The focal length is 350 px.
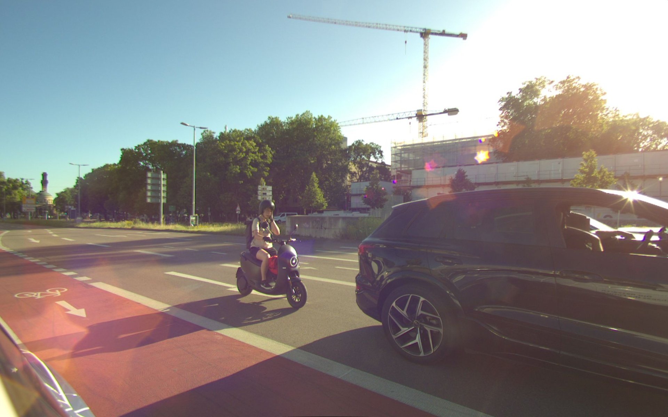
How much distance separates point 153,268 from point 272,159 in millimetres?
66684

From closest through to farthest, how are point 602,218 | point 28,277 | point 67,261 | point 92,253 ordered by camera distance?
point 602,218 < point 28,277 < point 67,261 < point 92,253

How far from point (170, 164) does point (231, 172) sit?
2320 cm

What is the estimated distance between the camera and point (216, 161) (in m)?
62.4

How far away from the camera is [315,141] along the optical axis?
79.2m

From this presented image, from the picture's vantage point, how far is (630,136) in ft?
179

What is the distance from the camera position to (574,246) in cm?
263

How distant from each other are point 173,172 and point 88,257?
7329cm

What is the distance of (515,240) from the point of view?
2871mm

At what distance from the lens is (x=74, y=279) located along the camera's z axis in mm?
8040

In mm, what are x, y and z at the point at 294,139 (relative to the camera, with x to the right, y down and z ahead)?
(-7952, -15104, 79549)

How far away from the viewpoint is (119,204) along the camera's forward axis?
76.3m

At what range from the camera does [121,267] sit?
9855 mm

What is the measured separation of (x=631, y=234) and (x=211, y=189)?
203ft

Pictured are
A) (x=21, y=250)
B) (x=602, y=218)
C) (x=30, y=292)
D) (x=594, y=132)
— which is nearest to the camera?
(x=602, y=218)

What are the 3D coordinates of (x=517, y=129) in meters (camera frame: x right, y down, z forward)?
(28.77, -11.63, 53.00)

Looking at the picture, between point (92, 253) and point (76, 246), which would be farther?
point (76, 246)

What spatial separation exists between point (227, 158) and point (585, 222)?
63.8 meters

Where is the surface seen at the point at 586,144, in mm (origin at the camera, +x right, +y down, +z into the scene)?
(35325, -8424, 47525)

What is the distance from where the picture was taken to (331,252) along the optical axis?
1238cm

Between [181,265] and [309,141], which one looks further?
[309,141]

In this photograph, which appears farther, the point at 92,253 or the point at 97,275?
the point at 92,253

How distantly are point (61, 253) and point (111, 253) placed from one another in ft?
7.28
